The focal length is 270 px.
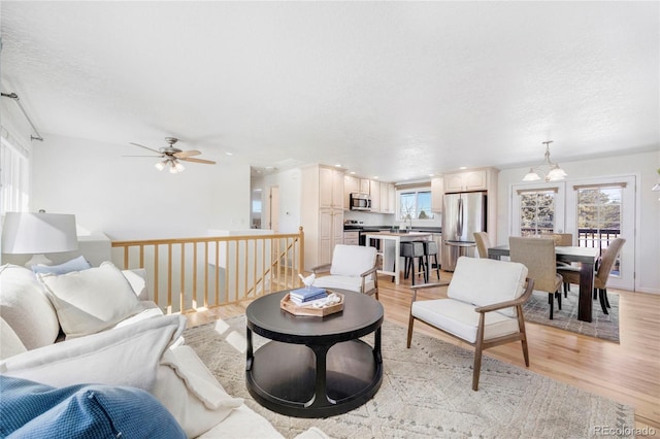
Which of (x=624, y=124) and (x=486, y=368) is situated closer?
(x=486, y=368)

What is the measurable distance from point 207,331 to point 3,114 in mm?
2885

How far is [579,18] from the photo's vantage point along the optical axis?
5.02 ft

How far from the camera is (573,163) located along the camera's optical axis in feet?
16.5

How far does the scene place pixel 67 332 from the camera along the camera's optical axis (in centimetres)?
158

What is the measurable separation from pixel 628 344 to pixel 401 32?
3.41 m

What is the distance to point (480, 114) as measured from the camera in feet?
9.52

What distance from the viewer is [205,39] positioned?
177 cm

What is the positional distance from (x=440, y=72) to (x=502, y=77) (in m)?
0.52

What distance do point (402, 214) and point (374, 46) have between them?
649cm

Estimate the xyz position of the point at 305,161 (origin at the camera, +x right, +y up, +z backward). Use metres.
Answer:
(-0.49, 1.17, -5.39)

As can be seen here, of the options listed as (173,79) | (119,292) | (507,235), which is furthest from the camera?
(507,235)

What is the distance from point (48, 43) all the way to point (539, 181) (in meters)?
7.04

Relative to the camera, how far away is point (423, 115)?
2949 millimetres

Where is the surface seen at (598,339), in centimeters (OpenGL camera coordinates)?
(262, -117, -262)

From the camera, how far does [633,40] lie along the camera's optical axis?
1.71 m

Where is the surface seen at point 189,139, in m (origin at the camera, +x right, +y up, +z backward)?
(-2.08, 1.18, -3.97)

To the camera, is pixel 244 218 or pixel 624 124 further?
pixel 244 218

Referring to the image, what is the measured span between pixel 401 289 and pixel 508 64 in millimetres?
3334

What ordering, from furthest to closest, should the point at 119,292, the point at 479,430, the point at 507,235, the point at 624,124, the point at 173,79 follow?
the point at 507,235, the point at 624,124, the point at 173,79, the point at 119,292, the point at 479,430

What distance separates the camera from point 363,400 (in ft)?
5.39

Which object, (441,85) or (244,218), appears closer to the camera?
(441,85)

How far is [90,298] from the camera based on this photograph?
1704mm
